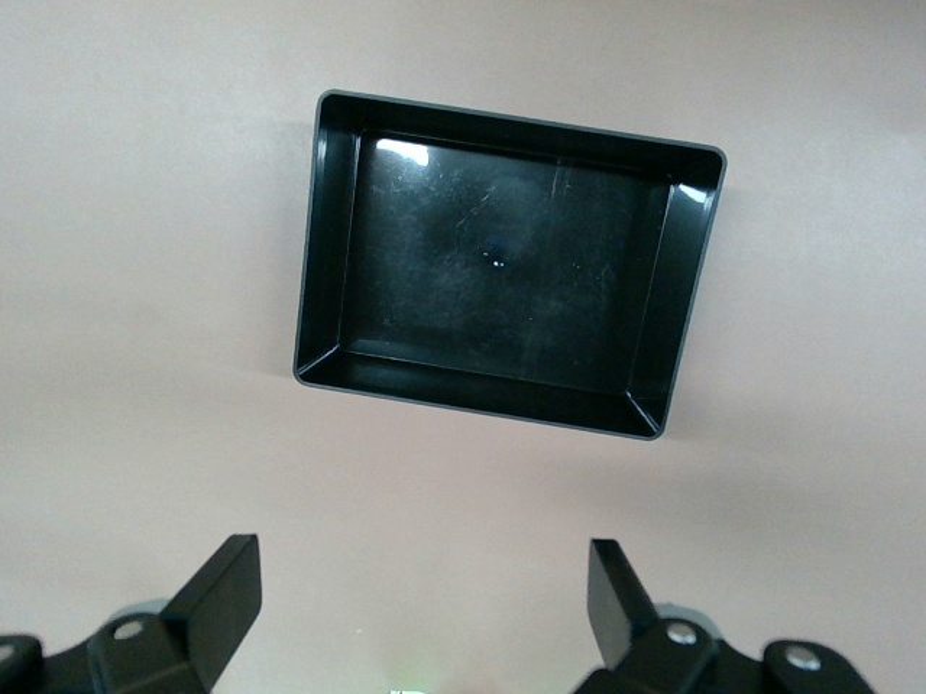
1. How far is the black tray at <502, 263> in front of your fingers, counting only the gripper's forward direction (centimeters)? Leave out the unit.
40.1
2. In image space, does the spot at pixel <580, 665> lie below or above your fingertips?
Below
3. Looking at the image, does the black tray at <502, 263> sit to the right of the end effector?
Yep
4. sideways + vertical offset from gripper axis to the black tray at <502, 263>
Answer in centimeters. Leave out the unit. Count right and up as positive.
5.0, 9.8
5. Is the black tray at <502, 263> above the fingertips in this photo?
Yep
